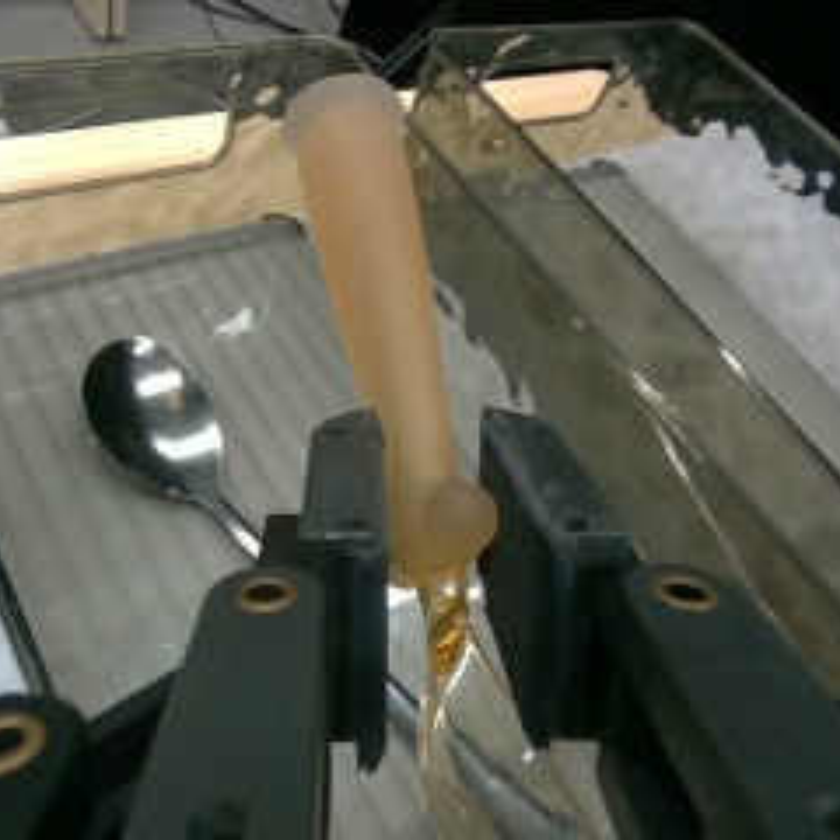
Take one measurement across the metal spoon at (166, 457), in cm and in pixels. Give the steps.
Actual size ≈ 2.6 cm
Edge pixels: (133, 474), (217, 432)
Size in the image = √((217 - 133)² + (474 - 432)²) = 94 px
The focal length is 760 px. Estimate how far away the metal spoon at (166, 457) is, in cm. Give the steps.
Distance from the camera = focal length × actual size / size in the image = 760 × 2.6 / 94 = 21.0 cm
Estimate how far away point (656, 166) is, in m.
0.379
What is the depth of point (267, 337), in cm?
26.7
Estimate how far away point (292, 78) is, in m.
0.255
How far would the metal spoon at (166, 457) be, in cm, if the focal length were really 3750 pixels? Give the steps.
Distance from the camera = focal length × actual size / size in the image = 3750 × 2.6 / 94 = 103.7 cm
